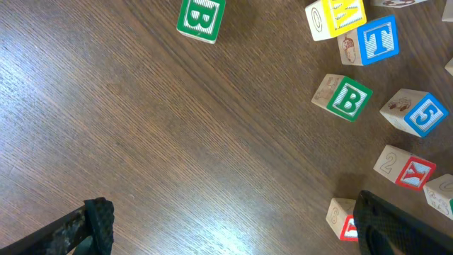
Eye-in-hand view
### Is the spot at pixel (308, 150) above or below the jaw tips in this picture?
The spot at pixel (308, 150) appears above the jaw tips in the picture.

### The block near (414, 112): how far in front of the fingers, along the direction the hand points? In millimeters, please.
Around 113 millimeters to go.

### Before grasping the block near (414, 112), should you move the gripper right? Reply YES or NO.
YES

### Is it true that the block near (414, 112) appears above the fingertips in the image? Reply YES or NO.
YES.

